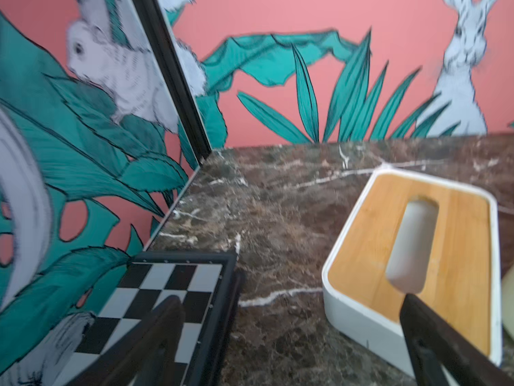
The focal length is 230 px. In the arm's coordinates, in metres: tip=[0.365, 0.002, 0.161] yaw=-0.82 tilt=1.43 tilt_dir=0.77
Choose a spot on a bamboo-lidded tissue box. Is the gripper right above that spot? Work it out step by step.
Bamboo-lidded tissue box: pixel (446, 260)
Where the gripper would land: below the picture
Offset right in the picture ~ 0.125 m
Offset up in the picture ~ 0.075 m
Picture right, in the arm's axes = (cos(yaw), sin(yaw)) = (cos(-0.82), sin(-0.82)) = (0.682, -0.731)
Picture up, in the arm's axes = (-sin(yaw), cos(yaw)) = (0.731, 0.682)
Move = offset right * picture right + offset up * picture up = 0.125 * (0.682, -0.731) + 0.075 * (0.731, 0.682) = (0.140, -0.040) m
Goal = tip + move = (0.365, 0.002) + (0.140, -0.040) = (0.505, -0.038) m
Length of the move = sqrt(0.140**2 + (-0.040)**2) = 0.146 m
Lined up (within 0.02 m)? 0.146 >= 0.02, so no
